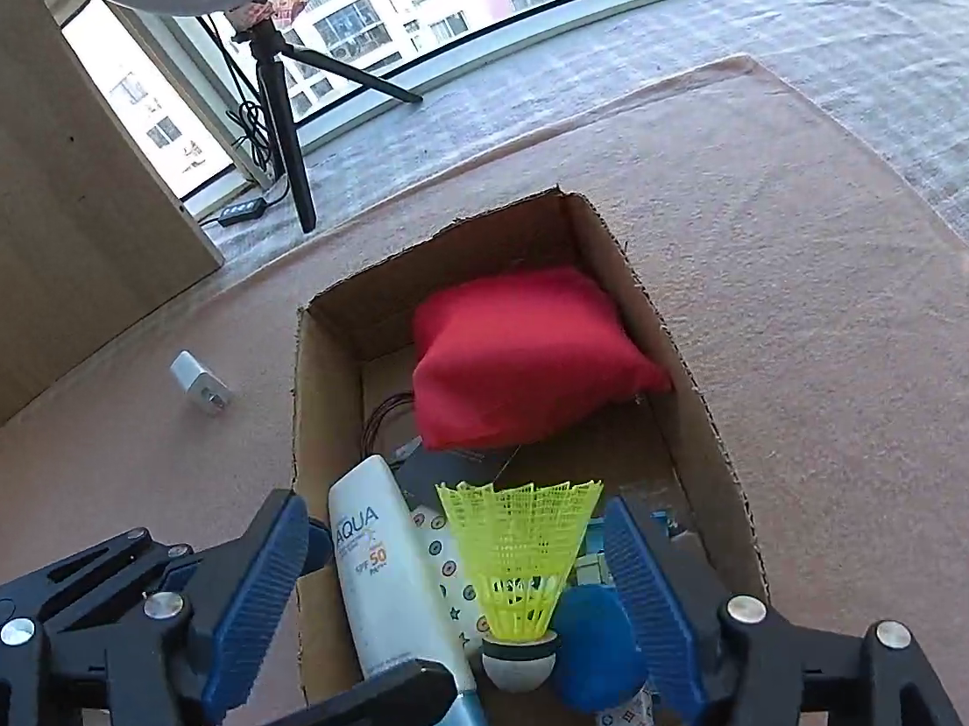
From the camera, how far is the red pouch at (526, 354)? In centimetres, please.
21.7 cm
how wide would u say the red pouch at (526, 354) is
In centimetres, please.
9.3 cm
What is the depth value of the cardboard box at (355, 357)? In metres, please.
0.332 m
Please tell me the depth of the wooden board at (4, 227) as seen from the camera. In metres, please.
0.427 m
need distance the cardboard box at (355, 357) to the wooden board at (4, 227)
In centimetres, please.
46.3 cm
